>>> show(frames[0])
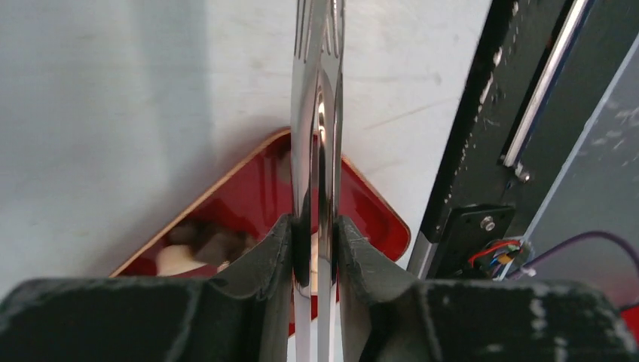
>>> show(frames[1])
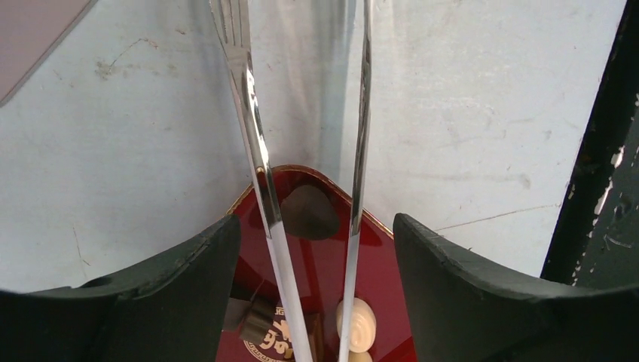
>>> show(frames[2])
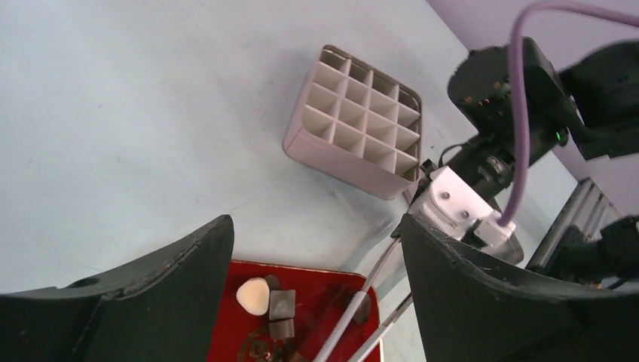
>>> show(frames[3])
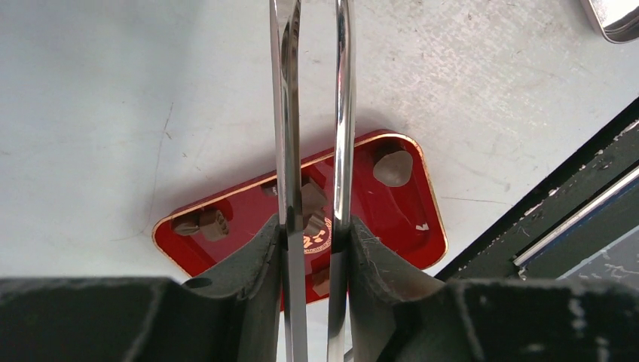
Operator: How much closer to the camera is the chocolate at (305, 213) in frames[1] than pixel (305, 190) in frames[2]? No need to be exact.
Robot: 0.24 metres
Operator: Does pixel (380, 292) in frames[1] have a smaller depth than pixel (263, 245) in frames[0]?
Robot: no
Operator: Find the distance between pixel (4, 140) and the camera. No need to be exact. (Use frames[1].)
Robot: about 0.21 metres
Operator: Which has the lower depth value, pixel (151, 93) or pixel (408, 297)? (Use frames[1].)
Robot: pixel (408, 297)
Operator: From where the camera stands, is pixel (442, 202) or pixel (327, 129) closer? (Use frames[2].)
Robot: pixel (442, 202)
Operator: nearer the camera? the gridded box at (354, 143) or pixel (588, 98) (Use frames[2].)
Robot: pixel (588, 98)
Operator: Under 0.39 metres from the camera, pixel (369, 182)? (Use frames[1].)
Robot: yes
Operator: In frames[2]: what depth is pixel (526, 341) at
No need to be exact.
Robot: about 0.06 metres
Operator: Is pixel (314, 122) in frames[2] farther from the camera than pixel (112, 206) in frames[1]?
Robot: yes
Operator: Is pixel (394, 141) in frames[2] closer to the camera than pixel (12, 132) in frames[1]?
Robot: no
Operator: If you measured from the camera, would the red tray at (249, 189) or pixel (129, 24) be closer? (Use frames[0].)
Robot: pixel (129, 24)
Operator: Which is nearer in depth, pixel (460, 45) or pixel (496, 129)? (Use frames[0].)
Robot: pixel (460, 45)
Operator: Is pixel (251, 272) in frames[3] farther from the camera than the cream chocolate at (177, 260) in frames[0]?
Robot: no
